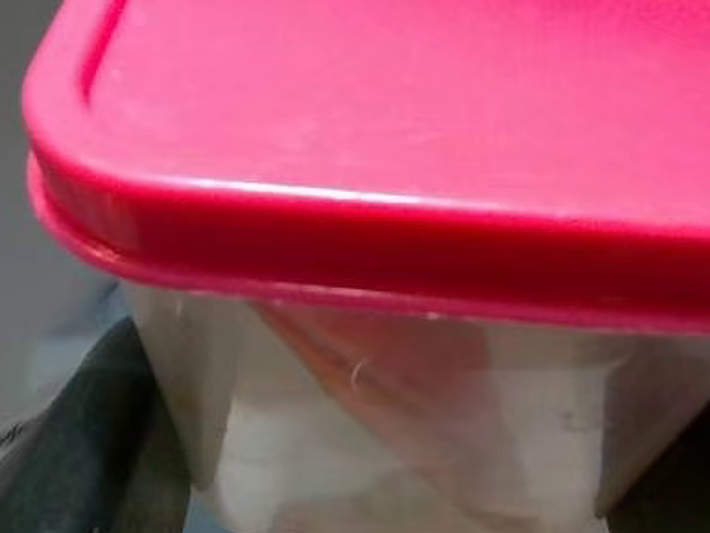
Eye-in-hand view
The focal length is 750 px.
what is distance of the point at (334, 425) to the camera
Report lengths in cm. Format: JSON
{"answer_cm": 7.3}
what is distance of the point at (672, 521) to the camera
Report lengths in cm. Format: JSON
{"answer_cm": 7.4}
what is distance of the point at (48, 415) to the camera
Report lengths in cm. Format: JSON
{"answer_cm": 6.8}
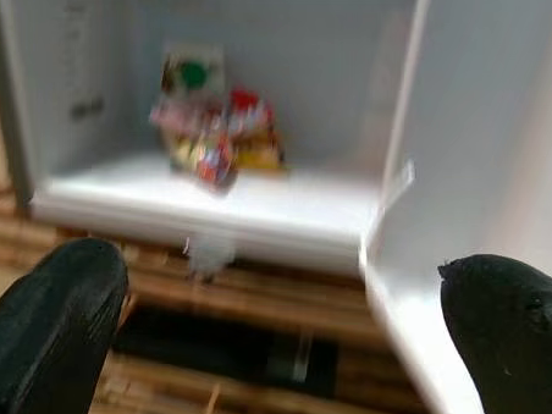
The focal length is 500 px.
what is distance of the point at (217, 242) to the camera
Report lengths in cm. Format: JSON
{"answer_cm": 45.1}
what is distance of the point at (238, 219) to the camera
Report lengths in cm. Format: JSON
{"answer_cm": 44.5}
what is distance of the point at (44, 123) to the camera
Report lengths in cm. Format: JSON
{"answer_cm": 46.7}
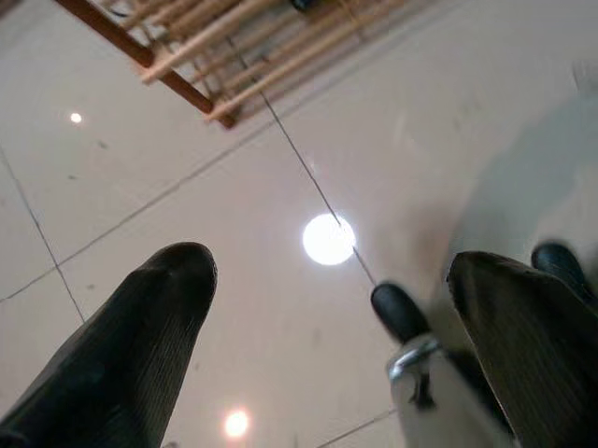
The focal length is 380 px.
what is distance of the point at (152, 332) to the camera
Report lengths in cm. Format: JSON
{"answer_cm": 6.7}
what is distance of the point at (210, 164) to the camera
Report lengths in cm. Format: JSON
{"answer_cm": 76.1}
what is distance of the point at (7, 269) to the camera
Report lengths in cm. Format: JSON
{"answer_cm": 88.2}
